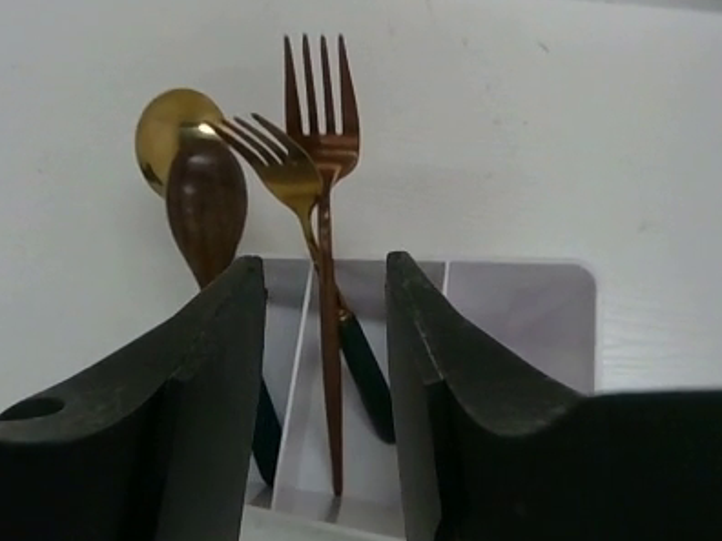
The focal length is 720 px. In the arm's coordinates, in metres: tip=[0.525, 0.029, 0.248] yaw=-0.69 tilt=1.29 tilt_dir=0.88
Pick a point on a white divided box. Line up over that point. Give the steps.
White divided box: at (535, 306)
Where the gripper would land: (341, 382)
Offset right in the image ≈ 0.074 m
Offset up in the image ≈ 0.021 m
Image right, in the arm's axes = (cos(yaw), sin(yaw)) = (cos(-0.69), sin(-0.69)) = (0.771, -0.637)
Image up, in the arm's axes = (-sin(yaw), cos(yaw)) = (0.637, 0.771)
Move = offset right × image right + offset up × image up = 0.074 × (0.771, -0.637) + 0.021 × (0.637, 0.771) = (0.070, -0.031) m
New position = tip + move = (0.525, 0.029) + (0.070, -0.031) = (0.595, -0.002) m
Length of the move = √(0.070² + (-0.031)²) = 0.077 m
Lined up already (within 0.02 m)? 0.077 ≥ 0.02, so no
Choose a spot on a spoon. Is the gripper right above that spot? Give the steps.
Spoon: at (206, 197)
Where the gripper would land: (341, 382)
Offset right in the image ≈ -0.050 m
Offset up in the image ≈ 0.062 m
Image right, in the arm's axes = (cos(yaw), sin(yaw)) = (cos(-0.69), sin(-0.69)) = (0.771, -0.637)
Image up, in the arm's axes = (-sin(yaw), cos(yaw)) = (0.637, 0.771)
Move = offset right × image right + offset up × image up = -0.050 × (0.771, -0.637) + 0.062 × (0.637, 0.771) = (0.001, 0.080) m
New position = tip + move = (0.525, 0.029) + (0.001, 0.080) = (0.526, 0.109) m
Length of the move = √(0.001² + 0.080²) = 0.080 m
Lined up (within 0.02 m)? 0.080 ≥ 0.02, so no
